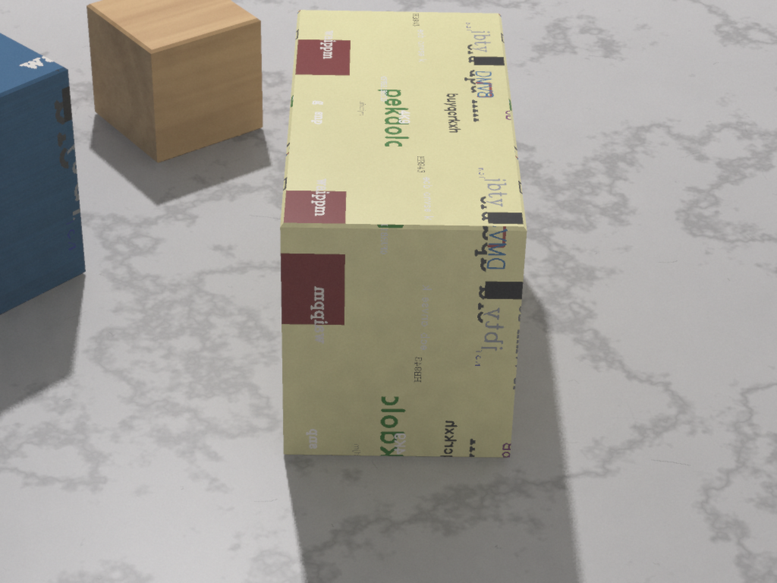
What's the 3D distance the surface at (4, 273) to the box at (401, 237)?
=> The distance from the surface at (4, 273) to the box at (401, 237) is 141 mm.
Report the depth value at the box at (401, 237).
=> Relative to the camera, the box at (401, 237) sits at a depth of 453 mm.
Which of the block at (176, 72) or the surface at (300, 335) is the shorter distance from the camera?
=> The nearer to the camera, of the block at (176, 72) and the surface at (300, 335), is the surface at (300, 335).
